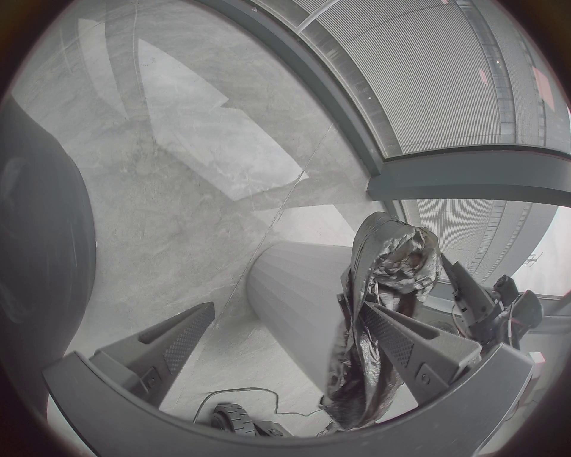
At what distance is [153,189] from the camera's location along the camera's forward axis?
18.8cm

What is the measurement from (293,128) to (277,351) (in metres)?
0.573

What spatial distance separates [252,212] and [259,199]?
0.030m

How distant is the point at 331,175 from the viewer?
414mm

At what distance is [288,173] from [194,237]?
0.766 ft

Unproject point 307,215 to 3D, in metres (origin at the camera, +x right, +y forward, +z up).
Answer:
(0.052, 0.371, 0.035)

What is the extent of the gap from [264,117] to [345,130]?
296 millimetres

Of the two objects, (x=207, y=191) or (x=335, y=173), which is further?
(x=335, y=173)

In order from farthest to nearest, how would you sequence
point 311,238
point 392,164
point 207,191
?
point 392,164
point 311,238
point 207,191

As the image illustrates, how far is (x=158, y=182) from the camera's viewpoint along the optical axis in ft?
0.629

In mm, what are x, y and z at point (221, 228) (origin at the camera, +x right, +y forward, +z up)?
(-114, 258, 2)

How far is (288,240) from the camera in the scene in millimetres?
342

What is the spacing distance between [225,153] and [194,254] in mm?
184

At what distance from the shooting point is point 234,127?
252 millimetres

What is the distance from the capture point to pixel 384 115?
0.381 metres

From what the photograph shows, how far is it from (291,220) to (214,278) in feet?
0.654

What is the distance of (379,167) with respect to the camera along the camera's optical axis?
50.7cm

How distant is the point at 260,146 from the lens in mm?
288

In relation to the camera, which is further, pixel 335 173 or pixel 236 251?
pixel 335 173

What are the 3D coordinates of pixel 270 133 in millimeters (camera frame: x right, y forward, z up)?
(-34, 297, 208)

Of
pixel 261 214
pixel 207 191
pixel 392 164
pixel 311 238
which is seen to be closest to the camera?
pixel 207 191

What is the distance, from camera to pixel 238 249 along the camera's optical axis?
0.278m

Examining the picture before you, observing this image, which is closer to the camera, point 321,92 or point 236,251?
point 236,251
